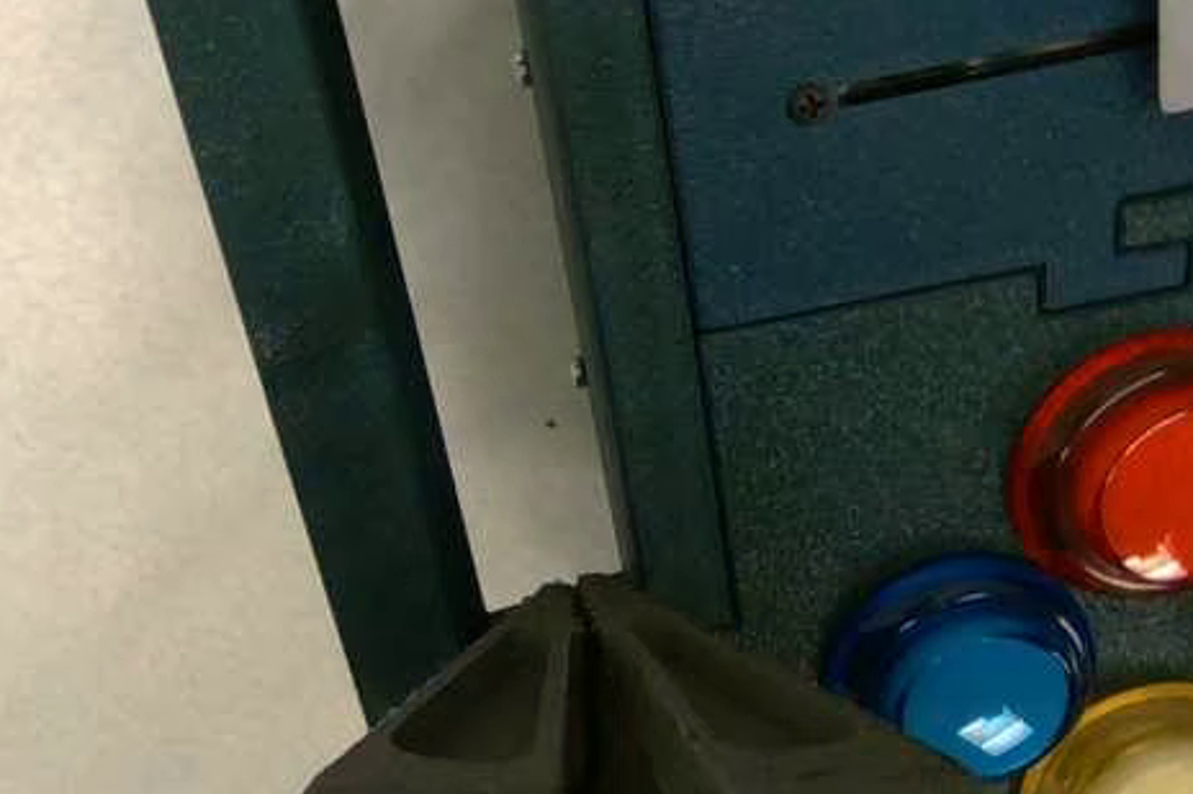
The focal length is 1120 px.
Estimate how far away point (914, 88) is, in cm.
10.6
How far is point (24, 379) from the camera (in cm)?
20.9
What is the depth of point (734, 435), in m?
0.119
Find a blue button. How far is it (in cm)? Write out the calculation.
Location: (968, 666)
Edges: (869, 591), (1074, 714)
Apparent size = sqrt((1074 - 869)^2 + (714 - 591)^2) = 239 px
Actual size ≈ 2.7 cm
Distance from the camera = focal length * actual size / apparent size = 1120 * 2.7 / 239 = 12.7 cm
